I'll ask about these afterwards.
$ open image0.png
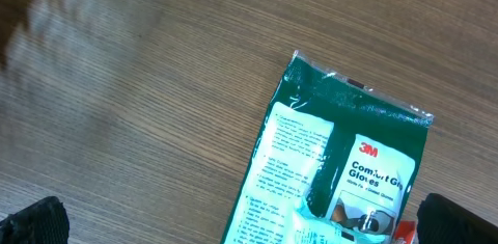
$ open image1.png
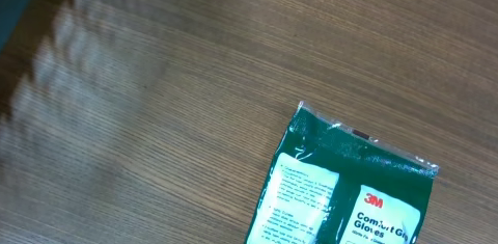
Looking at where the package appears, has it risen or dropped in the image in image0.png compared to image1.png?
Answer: risen
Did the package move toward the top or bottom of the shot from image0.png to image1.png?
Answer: bottom
